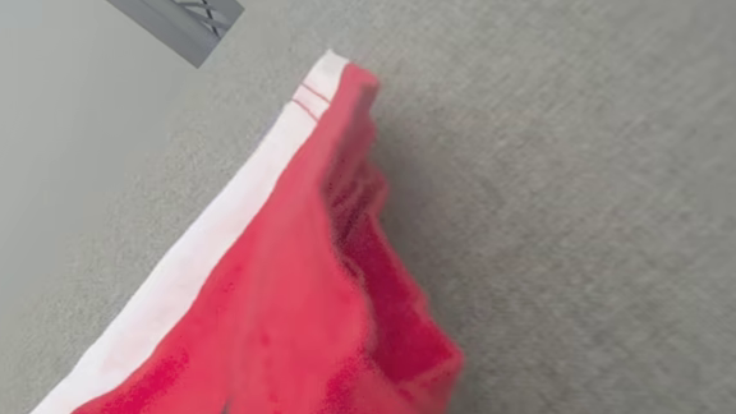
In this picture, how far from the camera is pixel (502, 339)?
In this image, the depth of pixel (502, 339) is roughly 112 mm.

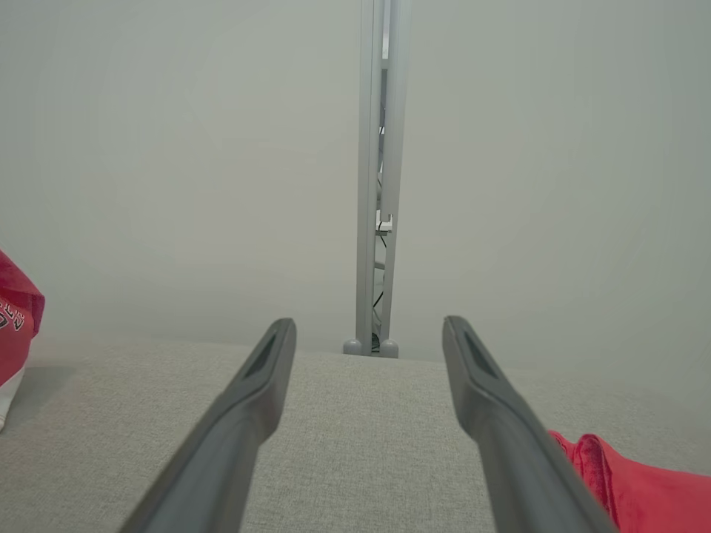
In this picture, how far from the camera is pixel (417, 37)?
In this image, the depth of pixel (417, 37) is roughly 587 mm.

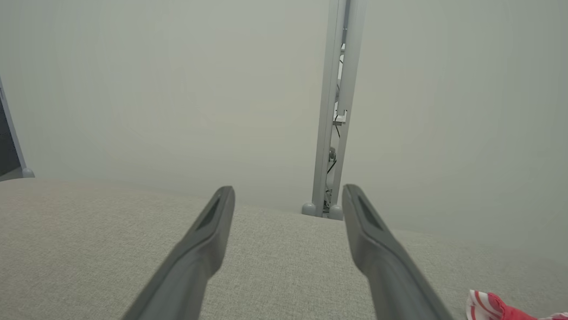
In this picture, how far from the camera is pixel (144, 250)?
In this image, the depth of pixel (144, 250) is roughly 342 mm.

